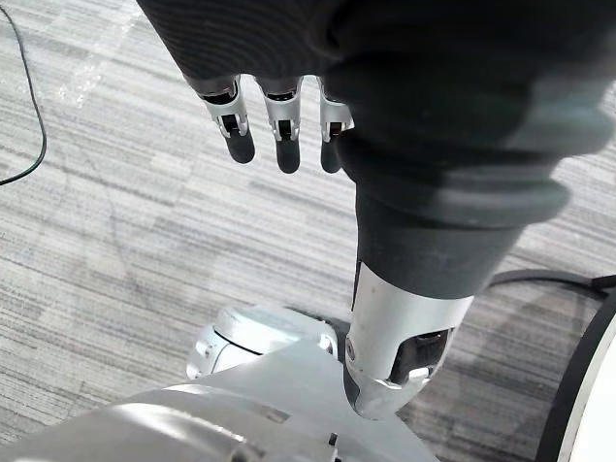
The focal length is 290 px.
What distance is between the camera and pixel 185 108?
0.687m

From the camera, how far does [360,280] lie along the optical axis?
3.02 inches

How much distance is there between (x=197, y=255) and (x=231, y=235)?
0.077m

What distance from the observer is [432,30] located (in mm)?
41

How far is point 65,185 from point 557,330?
106.5 centimetres

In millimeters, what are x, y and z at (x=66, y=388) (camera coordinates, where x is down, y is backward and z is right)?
(270, -500, -413)

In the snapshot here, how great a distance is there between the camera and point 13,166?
2.022 feet

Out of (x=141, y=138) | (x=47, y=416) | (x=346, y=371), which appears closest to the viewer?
(x=346, y=371)

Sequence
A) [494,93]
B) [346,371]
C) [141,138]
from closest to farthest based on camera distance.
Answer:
[494,93] < [346,371] < [141,138]

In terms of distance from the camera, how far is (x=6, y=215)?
1.950ft

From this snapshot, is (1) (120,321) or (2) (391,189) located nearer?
(2) (391,189)

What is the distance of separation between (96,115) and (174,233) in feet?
1.103

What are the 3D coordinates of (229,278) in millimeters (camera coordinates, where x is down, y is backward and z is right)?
(94, -578, -154)

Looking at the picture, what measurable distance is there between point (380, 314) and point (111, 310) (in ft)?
2.039

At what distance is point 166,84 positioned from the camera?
27.66 inches

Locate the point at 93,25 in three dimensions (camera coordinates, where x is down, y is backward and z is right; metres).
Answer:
(-0.502, -0.739, -0.525)

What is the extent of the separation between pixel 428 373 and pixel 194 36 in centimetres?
11.4

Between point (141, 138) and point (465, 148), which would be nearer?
point (465, 148)

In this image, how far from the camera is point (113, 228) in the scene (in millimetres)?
599

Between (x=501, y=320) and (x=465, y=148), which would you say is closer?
(x=465, y=148)

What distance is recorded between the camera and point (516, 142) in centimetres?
4.5

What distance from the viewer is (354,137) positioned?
0.197ft

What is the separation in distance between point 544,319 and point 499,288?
112mm
